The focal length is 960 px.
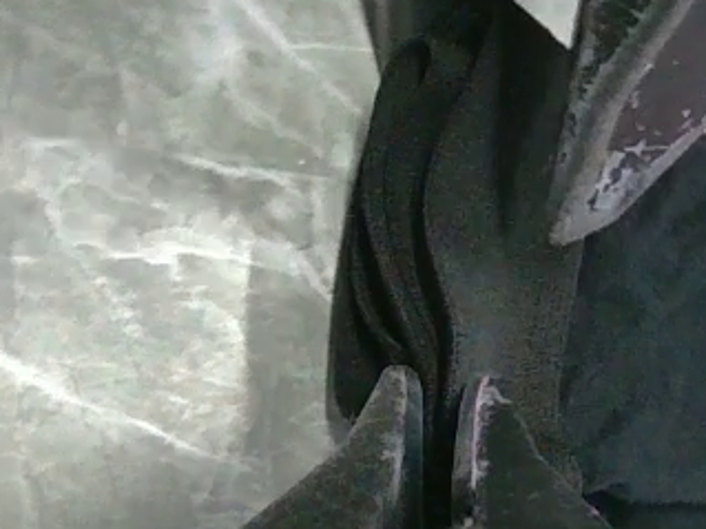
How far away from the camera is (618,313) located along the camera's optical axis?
18.7 cm

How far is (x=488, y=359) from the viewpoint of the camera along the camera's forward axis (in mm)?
152

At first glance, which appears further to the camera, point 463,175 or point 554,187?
point 463,175

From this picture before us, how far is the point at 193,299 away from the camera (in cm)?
15.6

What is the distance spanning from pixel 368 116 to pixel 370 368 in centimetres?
4.5

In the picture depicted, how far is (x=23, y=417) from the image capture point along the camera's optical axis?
143 mm

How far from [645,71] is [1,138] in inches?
3.55

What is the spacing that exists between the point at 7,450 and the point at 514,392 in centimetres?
7.5

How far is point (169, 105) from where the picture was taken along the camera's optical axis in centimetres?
15.6

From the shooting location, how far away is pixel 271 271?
0.531ft

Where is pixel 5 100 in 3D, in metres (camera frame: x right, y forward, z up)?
(-0.048, 0.145, 0.023)

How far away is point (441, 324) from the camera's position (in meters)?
0.152

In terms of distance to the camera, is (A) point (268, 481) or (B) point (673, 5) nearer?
(B) point (673, 5)

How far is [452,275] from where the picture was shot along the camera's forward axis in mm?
154

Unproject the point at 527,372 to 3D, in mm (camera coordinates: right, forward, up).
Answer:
(29, 154, -18)

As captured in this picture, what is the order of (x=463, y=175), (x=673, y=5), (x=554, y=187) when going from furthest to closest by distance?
(x=463, y=175) > (x=554, y=187) > (x=673, y=5)

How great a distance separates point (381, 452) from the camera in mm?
110

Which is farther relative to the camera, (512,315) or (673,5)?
(512,315)

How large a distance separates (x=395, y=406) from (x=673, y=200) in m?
0.103

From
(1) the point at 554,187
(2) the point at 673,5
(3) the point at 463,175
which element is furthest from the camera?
(3) the point at 463,175

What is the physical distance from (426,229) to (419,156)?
0.046 ft

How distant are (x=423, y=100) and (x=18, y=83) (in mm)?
63

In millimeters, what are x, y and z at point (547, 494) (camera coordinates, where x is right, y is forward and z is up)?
(20, 94, -23)
